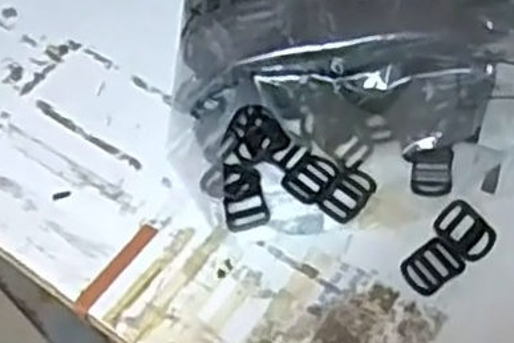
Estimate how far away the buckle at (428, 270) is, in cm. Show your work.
Endpoints: (410, 286), (455, 252)
True size ≈ 3.4 cm
Size in the image = √((455 - 410)² + (286 - 252)²) = 56 px
Focal length ≈ 840 px
Distance = focal length × true size / size in the image = 840 × 3.4 / 56 = 51.0 cm
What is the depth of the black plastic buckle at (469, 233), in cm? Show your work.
Endpoints: (442, 210), (486, 254)
True size ≈ 3.9 cm
Size in the image = √((486 - 442)² + (254 - 210)²) = 62 px
Distance = focal length × true size / size in the image = 840 × 3.9 / 62 = 52.8 cm
